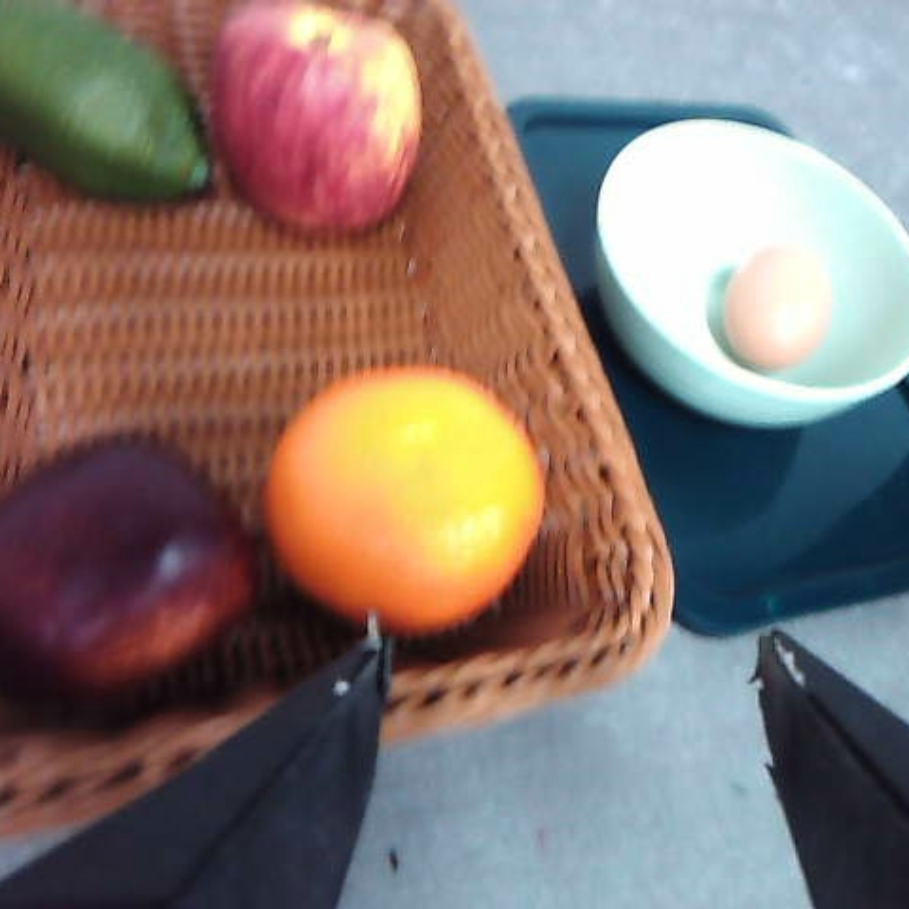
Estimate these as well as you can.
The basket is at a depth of 0.303m.
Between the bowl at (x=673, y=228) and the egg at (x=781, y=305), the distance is 0.062m.
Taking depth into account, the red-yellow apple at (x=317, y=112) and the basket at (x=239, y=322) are 0.077m apart.
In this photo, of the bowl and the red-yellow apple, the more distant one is the bowl.
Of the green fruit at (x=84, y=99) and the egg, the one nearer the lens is the green fruit.
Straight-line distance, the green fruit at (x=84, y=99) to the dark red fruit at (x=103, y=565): 0.166m.
